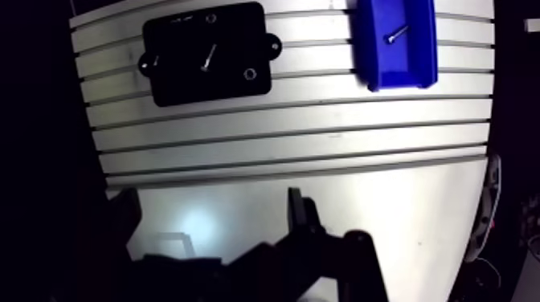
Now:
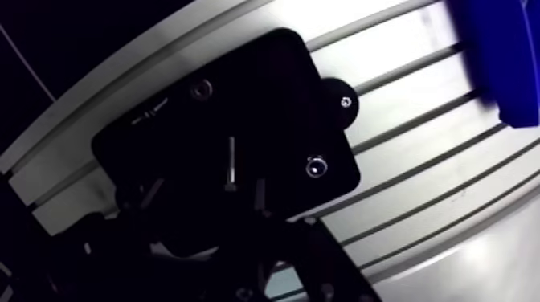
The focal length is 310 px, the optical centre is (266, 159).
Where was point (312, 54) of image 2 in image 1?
[267, 19]
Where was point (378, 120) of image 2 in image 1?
[292, 64]
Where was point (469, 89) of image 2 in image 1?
[352, 67]
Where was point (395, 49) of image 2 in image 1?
[311, 30]
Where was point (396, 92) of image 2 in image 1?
[305, 52]
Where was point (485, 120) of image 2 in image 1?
[361, 90]
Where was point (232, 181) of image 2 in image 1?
[206, 66]
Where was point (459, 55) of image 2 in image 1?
[350, 45]
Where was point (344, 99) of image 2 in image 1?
[274, 44]
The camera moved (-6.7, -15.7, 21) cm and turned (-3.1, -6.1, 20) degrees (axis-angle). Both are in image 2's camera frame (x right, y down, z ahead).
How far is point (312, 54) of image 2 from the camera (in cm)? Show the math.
Same point in image 1: (267, 19)
Lens distortion: too large to triangulate
Estimated depth ≈ 23.0 cm
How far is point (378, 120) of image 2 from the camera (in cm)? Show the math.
Same point in image 1: (292, 64)
Lens distortion: too large to triangulate
Estimated depth ≈ 25.4 cm
